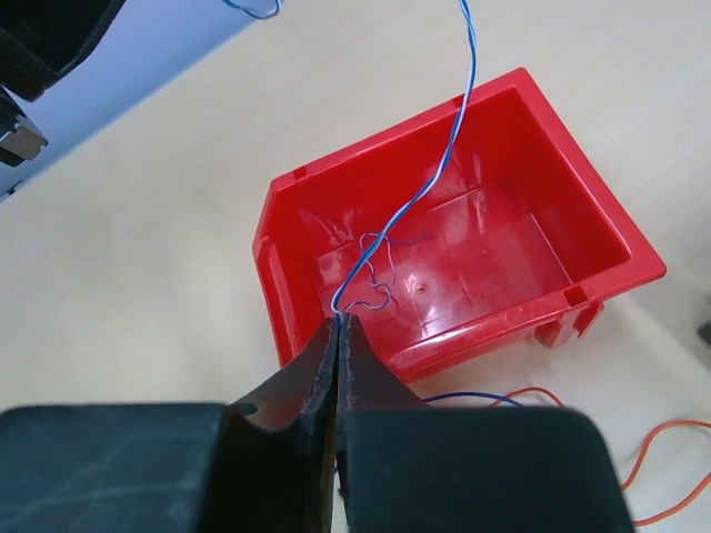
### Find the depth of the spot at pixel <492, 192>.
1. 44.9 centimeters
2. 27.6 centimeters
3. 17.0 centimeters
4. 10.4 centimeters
2.

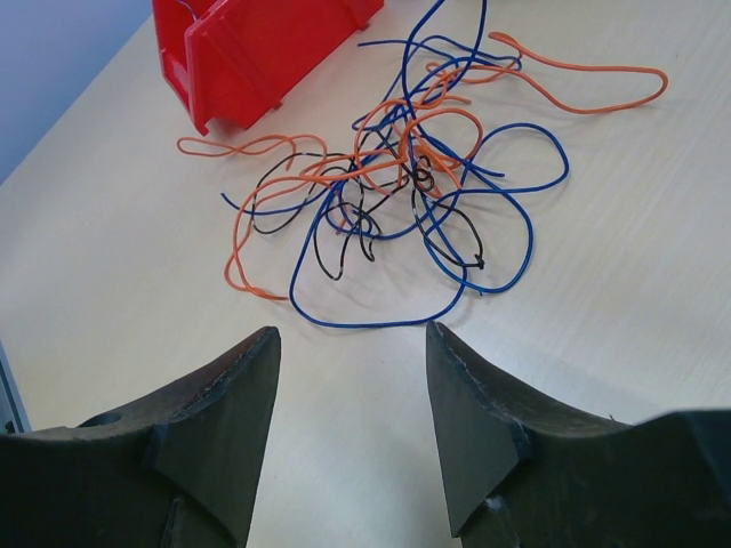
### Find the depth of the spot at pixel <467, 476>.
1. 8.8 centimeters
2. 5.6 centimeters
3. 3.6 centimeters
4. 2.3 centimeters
1.

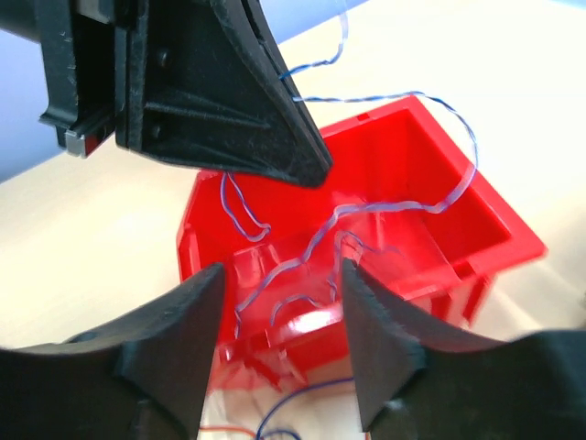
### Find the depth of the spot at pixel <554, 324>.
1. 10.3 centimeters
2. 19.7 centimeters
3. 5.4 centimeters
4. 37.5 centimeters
2.

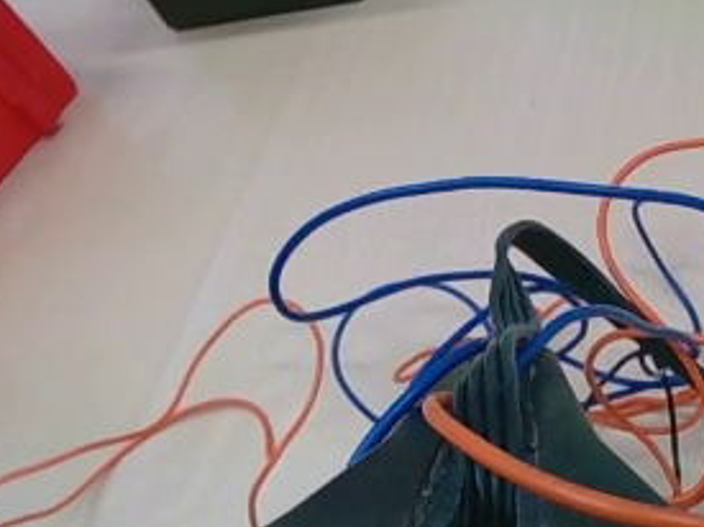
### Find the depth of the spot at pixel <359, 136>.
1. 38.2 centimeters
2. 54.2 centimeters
1.

